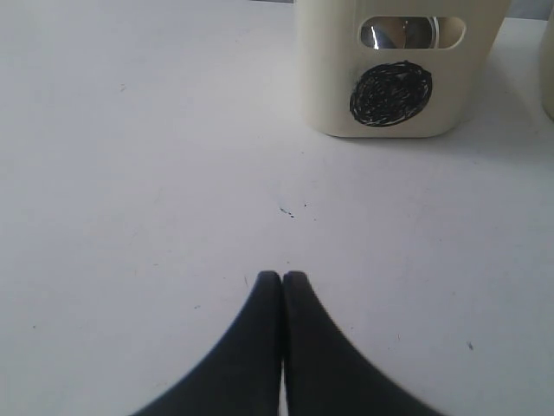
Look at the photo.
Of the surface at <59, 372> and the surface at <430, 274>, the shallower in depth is the surface at <59, 372>.
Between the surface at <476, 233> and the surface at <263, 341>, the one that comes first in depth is the surface at <263, 341>.
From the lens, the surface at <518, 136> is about 15.5 inches away.
